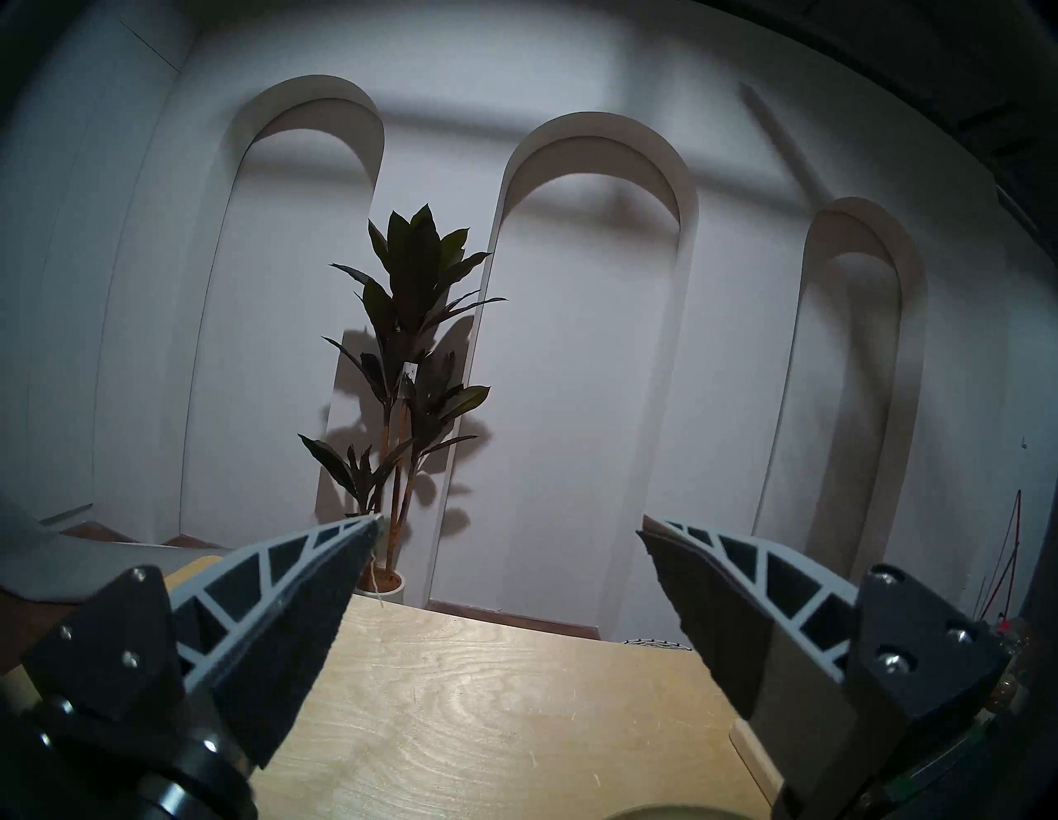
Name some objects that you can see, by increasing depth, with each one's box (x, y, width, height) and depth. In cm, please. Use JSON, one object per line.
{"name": "wooden block", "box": [729, 718, 55, 87], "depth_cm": 29.3}
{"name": "green potted plant", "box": [300, 205, 203, 393], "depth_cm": 138.6}

